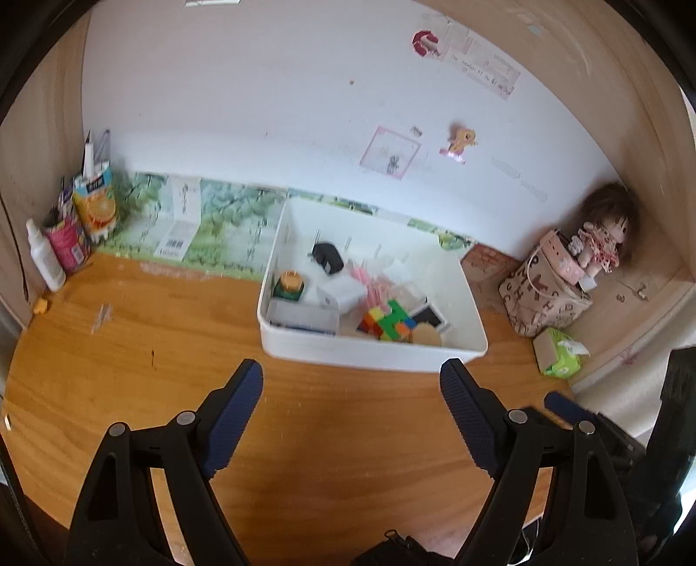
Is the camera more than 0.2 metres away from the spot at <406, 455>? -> yes
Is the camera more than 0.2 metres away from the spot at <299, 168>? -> yes
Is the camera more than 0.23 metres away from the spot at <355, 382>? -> yes
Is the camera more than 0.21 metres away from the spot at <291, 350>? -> yes
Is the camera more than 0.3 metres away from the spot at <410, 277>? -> yes
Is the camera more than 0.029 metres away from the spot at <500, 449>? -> yes
